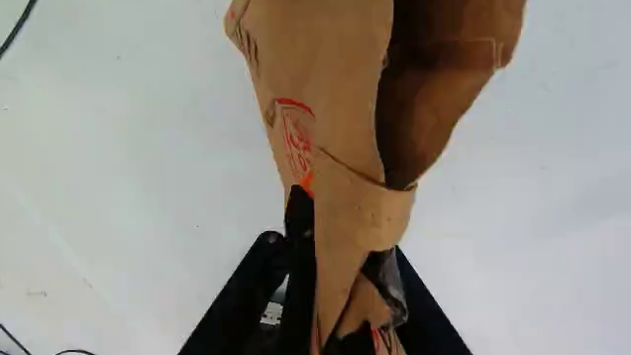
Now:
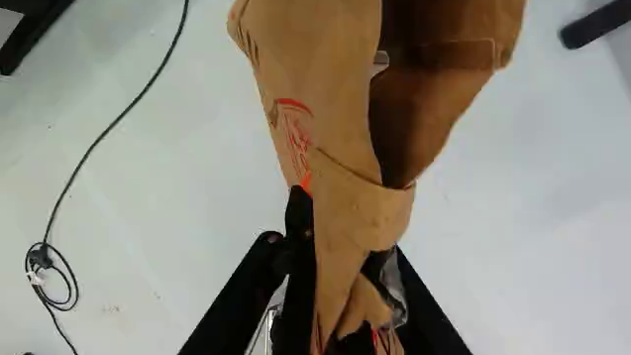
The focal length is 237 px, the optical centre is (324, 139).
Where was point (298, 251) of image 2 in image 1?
on the gripper
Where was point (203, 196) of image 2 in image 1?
[127, 171]
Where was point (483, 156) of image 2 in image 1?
[515, 138]
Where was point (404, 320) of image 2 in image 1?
on the gripper
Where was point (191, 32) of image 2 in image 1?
out of view
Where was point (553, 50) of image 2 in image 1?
out of view
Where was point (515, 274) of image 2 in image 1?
[519, 278]
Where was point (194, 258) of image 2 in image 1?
[125, 245]
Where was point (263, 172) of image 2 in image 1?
[209, 142]
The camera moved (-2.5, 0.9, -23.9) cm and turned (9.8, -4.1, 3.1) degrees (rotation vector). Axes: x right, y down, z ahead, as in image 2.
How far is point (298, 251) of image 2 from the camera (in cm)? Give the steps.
In image 1: it moves with the camera, so can't triangulate
Estimated depth ~ 12.0 cm
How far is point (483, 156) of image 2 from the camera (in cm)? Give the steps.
In image 1: (515, 138)
Lens distortion: small
Corrected for the turn = (515, 138) rotated by (-9.8, 4.1, -3.1) degrees = (548, 168)
Shift in x = 548 - 483 = 65 px
Pixels from centre = 548 - 324 = 224 px
Depth = (focal length * move right - pixels from centre * move ahead) / shift = (237 * (-2.5) - 224 * (-23.9)) / 65 = (-592.5 - (-5353.6)) / 65 = 4761.1 / 65 = 73.2 cm
